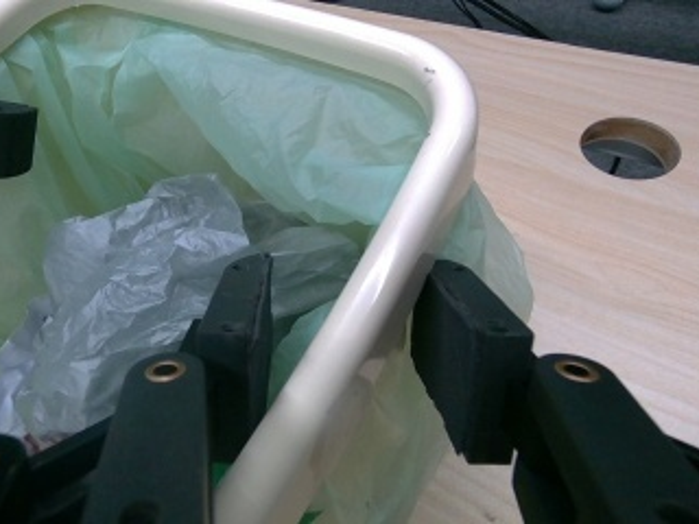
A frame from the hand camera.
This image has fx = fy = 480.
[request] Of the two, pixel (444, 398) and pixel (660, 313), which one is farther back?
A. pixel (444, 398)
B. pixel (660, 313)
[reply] B
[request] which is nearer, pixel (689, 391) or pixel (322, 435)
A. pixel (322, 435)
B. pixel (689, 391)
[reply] A
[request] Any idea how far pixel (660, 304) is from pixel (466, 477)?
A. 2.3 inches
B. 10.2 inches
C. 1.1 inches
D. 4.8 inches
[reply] D
